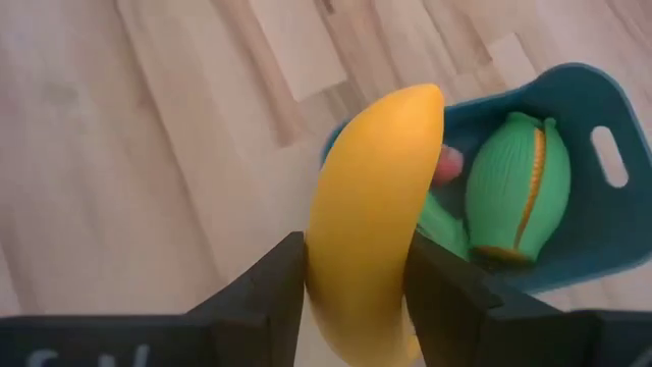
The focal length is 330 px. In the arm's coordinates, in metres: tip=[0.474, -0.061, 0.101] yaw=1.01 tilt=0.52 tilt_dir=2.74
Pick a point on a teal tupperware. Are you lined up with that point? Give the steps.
Teal tupperware: at (601, 122)
Where the gripper would land: (354, 241)
Error right in the image ≈ 0.136 m
Error up in the image ≈ 0.064 m
Image right, in the arm's axes = (cos(yaw), sin(yaw)) = (cos(1.01), sin(1.01)) = (0.532, 0.847)
Image up, in the arm's axes = (-sin(yaw), cos(yaw)) = (-0.847, 0.532)
Move = error right × image right + error up × image up = 0.136 × (0.532, 0.847) + 0.064 × (-0.847, 0.532) = (0.018, 0.149) m
New position = tip + move = (0.474, -0.061) + (0.018, 0.149) = (0.492, 0.088) m
Length of the move = √(0.018² + 0.149²) = 0.150 m
Lined up (within 0.02 m)? 0.150 ≥ 0.02, so no
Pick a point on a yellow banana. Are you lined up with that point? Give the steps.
Yellow banana: at (372, 184)
Where the gripper would land: (354, 241)
Error right in the image ≈ 0.005 m
Error up in the image ≈ 0.015 m
Image right, in the arm's axes = (cos(yaw), sin(yaw)) = (cos(1.01), sin(1.01)) = (0.532, 0.847)
Image up, in the arm's axes = (-sin(yaw), cos(yaw)) = (-0.847, 0.532)
Move = error right × image right + error up × image up = 0.005 × (0.532, 0.847) + 0.015 × (-0.847, 0.532) = (-0.010, 0.012) m
New position = tip + move = (0.474, -0.061) + (-0.010, 0.012) = (0.464, -0.049) m
Length of the move = √((-0.010)² + 0.012²) = 0.016 m
Lined up (within 0.02 m)? 0.016 < 0.02, so yes
